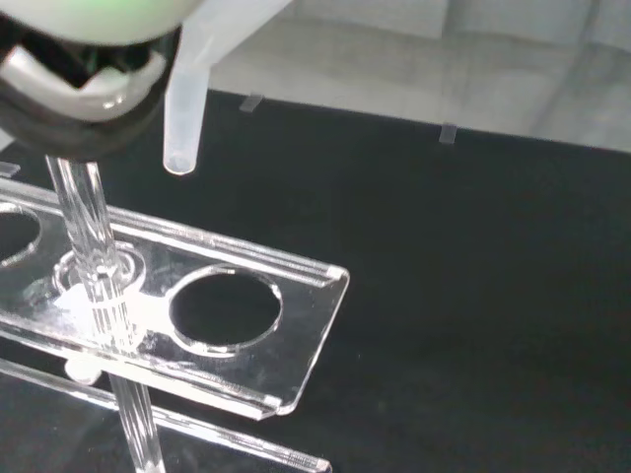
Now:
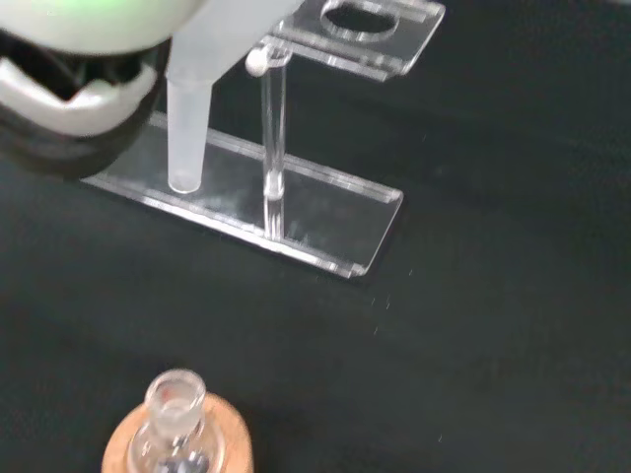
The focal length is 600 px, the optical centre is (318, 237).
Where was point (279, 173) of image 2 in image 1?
[158, 464]
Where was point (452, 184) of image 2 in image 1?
[396, 434]
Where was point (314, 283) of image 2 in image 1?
out of view
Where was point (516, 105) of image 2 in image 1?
[464, 301]
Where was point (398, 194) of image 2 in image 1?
[326, 465]
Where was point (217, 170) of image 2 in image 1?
[77, 449]
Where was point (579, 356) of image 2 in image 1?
out of view
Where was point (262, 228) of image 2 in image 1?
out of view
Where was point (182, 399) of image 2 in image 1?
out of view
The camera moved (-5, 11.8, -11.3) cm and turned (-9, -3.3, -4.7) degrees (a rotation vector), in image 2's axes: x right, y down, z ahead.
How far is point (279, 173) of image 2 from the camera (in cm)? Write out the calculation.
Match in image 1: (158, 464)
Lens distortion: small
Without the rotation = (158, 464) rotated by (9, 3.3, 4.7) degrees = (187, 348)
Parallax in y = 348 − 173 = 175 px
Pixels from centre = 348 − 237 = 111 px
Depth = (focal length × move down − pixels from centre × move ahead) ÷ parallax = (600 × 11.8 − 111 × (-11.3)) ÷ 175 = (7080 − (-1254.3)) ÷ 175 = 8334.3 ÷ 175 = 47.6 cm
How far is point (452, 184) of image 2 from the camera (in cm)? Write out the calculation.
Match in image 1: (396, 434)
Lens distortion: small
Without the rotation = (396, 434) rotated by (9, 3.3, 4.7) degrees = (416, 342)
Parallax in y = 342 − 184 = 158 px
Pixels from centre = 342 − 237 = 105 px
Depth = (focal length × move down − pixels from centre × move ahead) ÷ parallax = (600 × 11.8 − 105 × (-11.3)) ÷ 158 = (7080 − (-1186.5)) ÷ 158 = 8266.5 ÷ 158 = 52.3 cm
